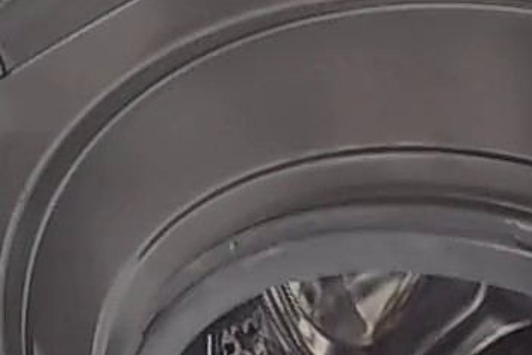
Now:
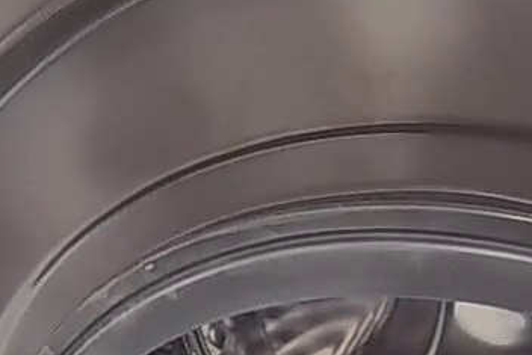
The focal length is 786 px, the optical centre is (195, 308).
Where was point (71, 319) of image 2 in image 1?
[171, 282]
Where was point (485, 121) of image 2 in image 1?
[473, 149]
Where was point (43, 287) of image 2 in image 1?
[150, 257]
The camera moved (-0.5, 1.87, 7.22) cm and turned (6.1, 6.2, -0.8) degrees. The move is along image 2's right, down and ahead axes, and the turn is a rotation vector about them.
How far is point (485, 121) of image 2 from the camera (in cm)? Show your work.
Match in image 1: (473, 149)
Lens distortion: too large to triangulate
Depth by eye ~ 16.2 cm
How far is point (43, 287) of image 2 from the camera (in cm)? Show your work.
Match in image 1: (150, 257)
Lens distortion: small
Without the rotation = (150, 257) rotated by (-6.1, -6.2, 0.8) degrees = (64, 340)
Disparity in y = 340 - 287 = 53 px
Pixels from centre = 340 - 308 = 32 px
Depth = (focal length * move down - pixels from centre * move ahead) / disparity = (786 * 1.87 - 32 * 7.22) / 53 = (1469.82 - 231.04) / 53 = 1238.78 / 53 = 23.4 cm
